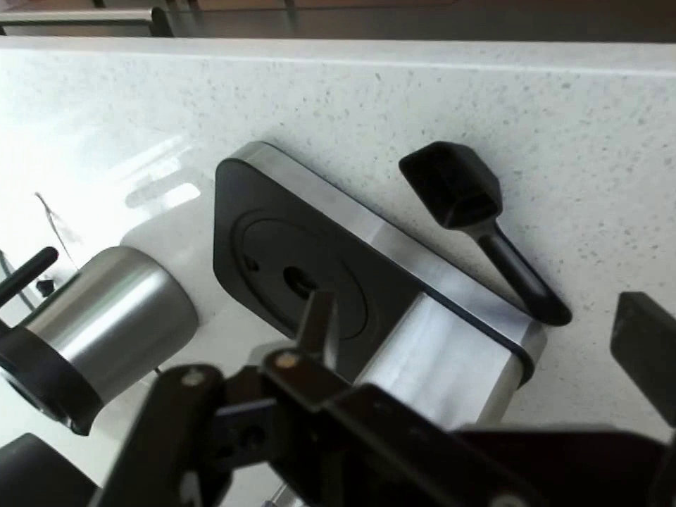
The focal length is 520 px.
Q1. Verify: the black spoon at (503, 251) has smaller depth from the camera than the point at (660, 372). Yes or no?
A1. no

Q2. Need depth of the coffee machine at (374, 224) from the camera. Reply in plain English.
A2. The coffee machine at (374, 224) is at a depth of 34.9 cm.

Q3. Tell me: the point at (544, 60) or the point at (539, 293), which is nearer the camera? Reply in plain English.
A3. Of the point at (544, 60) and the point at (539, 293), nearest the camera position is the point at (544, 60).

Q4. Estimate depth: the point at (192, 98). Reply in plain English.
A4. The range from the camera to the point at (192, 98) is 40.6 cm.

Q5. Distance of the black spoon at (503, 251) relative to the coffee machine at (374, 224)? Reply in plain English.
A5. The estimated distance from the black spoon at (503, 251) to the coffee machine at (374, 224) is 8.9 cm.

